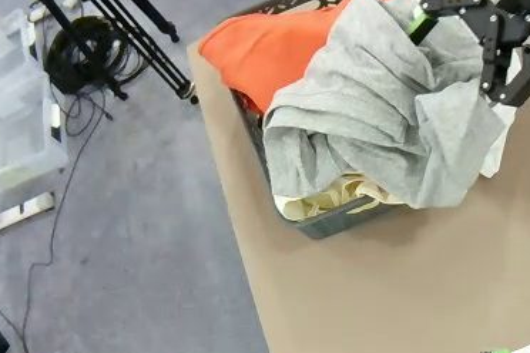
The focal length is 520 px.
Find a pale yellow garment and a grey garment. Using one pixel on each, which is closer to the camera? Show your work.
Pale yellow garment: at (349, 187), depth: about 54.6 cm
Grey garment: at (386, 108), depth: about 47.6 cm
Compare the depths: 47.6 < 54.6
Closer: grey garment
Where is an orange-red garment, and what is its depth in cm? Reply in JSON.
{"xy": [260, 51], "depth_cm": 54.3}
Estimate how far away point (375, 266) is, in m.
0.657
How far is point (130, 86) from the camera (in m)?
1.825
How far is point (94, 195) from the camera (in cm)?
173.3
